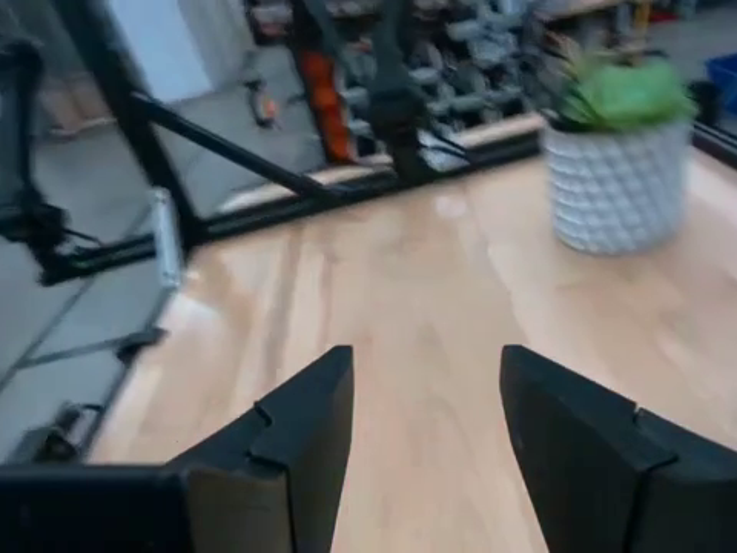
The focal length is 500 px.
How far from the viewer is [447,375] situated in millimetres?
425

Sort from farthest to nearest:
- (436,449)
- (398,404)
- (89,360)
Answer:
(89,360) → (398,404) → (436,449)

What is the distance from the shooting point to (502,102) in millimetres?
2290

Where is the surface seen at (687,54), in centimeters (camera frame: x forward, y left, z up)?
(306.4, -199.2, 138.7)

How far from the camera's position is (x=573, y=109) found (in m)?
0.451

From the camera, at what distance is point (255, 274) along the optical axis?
66.9 centimetres

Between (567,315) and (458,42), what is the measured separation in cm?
201.2

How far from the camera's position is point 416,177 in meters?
0.751

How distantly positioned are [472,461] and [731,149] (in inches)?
19.45

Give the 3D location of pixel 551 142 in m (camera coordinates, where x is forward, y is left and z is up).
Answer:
(0.483, -0.179, 0.131)

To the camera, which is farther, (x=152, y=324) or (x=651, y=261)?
(x=152, y=324)

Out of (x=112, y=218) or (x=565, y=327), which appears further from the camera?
(x=112, y=218)

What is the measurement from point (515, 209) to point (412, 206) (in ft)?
0.492

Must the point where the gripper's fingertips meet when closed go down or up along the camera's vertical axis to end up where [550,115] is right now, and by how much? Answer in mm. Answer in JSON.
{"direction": "up", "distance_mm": 176}

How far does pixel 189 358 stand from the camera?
553 millimetres

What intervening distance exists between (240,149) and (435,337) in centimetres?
42.7

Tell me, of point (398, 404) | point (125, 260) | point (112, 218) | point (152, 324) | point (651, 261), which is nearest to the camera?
point (398, 404)

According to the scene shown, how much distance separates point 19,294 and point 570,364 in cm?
361.6

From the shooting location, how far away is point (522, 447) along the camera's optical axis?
0.305ft

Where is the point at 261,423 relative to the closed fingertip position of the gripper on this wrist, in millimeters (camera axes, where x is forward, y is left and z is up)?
(-39, 28, -1)

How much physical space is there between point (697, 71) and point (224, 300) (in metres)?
3.198

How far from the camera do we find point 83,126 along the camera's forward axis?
18.149 ft

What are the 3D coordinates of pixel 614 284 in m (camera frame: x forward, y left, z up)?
(0.458, -0.229, -0.008)

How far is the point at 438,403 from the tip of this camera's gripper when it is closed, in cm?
31.0

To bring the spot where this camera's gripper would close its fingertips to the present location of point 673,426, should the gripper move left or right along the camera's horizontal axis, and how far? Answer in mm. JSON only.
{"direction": "right", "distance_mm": 29}

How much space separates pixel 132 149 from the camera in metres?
0.718

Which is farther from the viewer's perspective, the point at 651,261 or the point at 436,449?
the point at 651,261
